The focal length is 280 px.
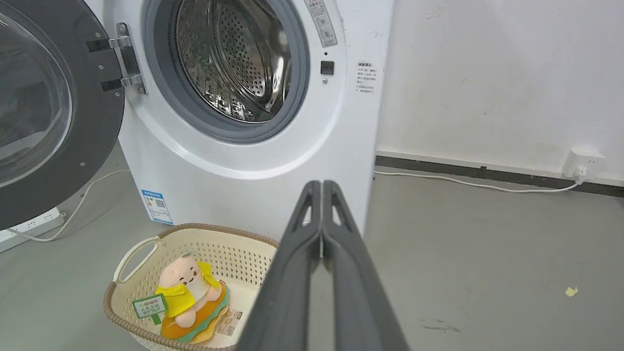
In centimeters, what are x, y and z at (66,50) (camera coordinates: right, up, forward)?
(-41.4, 21.1, 45.3)

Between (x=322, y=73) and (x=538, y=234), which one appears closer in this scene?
(x=322, y=73)

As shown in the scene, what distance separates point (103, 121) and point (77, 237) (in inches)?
18.62

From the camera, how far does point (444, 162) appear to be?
1023 mm

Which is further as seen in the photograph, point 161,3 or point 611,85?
point 611,85

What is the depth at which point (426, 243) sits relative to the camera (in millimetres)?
771

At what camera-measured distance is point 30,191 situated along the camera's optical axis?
18.87 inches

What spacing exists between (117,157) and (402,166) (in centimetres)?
121.3

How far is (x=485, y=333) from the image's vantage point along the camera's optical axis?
0.560 m

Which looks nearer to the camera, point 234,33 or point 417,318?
point 417,318

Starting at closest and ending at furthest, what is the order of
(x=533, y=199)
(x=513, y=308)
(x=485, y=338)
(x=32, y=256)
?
(x=485, y=338)
(x=513, y=308)
(x=32, y=256)
(x=533, y=199)

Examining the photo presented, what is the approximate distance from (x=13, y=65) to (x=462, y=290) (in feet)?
3.119

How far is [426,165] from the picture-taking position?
1.052 metres

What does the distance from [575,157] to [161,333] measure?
125.6 centimetres

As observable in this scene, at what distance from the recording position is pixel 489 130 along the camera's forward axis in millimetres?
934

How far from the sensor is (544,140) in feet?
2.956

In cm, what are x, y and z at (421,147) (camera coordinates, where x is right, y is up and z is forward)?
(40.8, 10.7, 102.8)

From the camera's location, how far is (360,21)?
39.9 cm

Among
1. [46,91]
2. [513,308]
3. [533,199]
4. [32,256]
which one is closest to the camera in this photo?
[46,91]

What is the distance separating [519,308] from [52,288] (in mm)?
1091

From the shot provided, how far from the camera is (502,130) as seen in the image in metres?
0.922

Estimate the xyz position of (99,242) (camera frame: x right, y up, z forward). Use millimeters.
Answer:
(-602, -190, 779)

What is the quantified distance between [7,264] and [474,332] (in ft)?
3.825
